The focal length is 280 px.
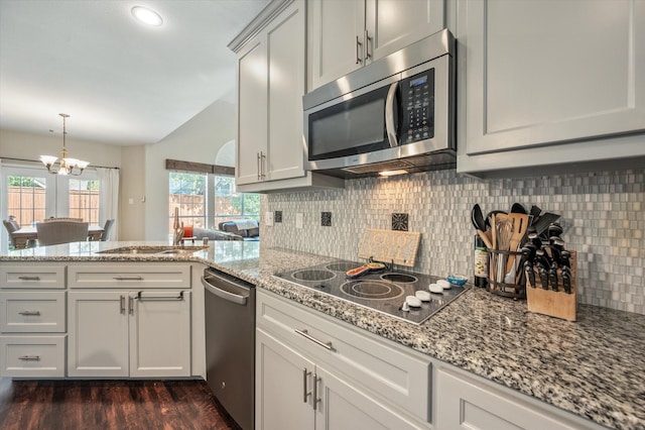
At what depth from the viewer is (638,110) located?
642 mm

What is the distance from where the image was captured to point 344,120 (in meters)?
1.28

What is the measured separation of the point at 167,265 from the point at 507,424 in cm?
185

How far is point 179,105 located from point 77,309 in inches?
118

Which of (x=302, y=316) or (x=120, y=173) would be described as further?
(x=120, y=173)

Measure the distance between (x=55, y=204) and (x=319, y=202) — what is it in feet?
20.7

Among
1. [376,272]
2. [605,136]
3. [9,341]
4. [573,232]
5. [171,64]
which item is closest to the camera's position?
[605,136]

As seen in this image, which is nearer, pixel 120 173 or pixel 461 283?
pixel 461 283

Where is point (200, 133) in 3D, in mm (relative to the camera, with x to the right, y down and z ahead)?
(-2767, -1833, 6383)

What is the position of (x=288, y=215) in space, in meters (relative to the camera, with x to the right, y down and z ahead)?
(-0.25, 0.00, 2.13)

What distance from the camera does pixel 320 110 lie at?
1.38m

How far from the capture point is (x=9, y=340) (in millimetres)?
1844

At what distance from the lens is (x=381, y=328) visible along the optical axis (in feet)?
2.54

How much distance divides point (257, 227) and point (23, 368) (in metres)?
5.39

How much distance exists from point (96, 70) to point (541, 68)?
377 centimetres

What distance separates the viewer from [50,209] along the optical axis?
17.9 feet

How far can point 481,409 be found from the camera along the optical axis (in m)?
0.61

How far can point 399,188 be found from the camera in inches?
57.7

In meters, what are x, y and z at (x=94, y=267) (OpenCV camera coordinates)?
(-1.46, 0.34, 1.81)

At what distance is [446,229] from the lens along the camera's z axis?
1283mm

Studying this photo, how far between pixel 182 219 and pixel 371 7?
5.95 m

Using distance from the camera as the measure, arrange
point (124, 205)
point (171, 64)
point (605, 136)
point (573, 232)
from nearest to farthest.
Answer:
point (605, 136), point (573, 232), point (171, 64), point (124, 205)

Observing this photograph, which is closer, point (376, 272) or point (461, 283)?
point (461, 283)
